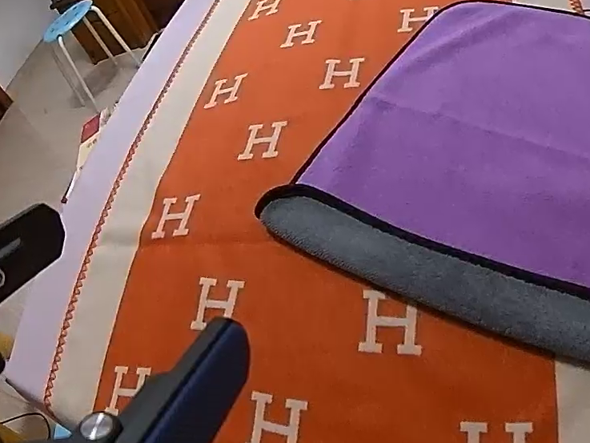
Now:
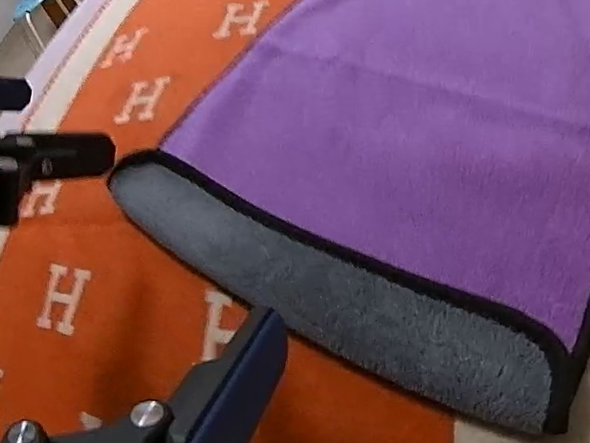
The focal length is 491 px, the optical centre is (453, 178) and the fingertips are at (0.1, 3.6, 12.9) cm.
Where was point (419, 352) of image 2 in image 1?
[533, 318]
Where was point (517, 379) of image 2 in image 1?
out of view
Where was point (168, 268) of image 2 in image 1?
[324, 275]
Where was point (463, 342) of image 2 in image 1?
[560, 311]
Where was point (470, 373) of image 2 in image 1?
[566, 329]
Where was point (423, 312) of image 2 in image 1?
[532, 294]
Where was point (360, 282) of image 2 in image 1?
[487, 277]
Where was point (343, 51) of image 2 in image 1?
[444, 108]
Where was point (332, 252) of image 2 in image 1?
[464, 258]
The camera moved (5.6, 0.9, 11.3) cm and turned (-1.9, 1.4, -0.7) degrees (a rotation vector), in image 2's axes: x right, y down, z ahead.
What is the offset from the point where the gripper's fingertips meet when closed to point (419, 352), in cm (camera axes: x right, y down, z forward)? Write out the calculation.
In image 1: (533, 318)
Lens distortion: too large to triangulate
Depth ≈ 18.7 cm
Right of the camera ≈ -1.4 cm
Down from the camera ≈ 6.9 cm
Offset = (right, down, depth) − fingertips = (-1.4, 6.9, 18.7) − (0.1, 3.6, 12.9) = (-1.5, 3.3, 5.8) cm
Is that point where the fingertips would close? no
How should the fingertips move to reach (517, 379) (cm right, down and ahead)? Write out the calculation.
In image 1: out of view, so can't triangulate
Depth ≈ 17.6 cm
Right of the camera ≈ 2.4 cm
Down from the camera ≈ 7.7 cm
Offset = (right, down, depth) − fingertips = (2.4, 7.7, 17.6) − (0.1, 3.6, 12.9) = (2.3, 4.1, 4.7) cm
Is that point where the fingertips would close? no
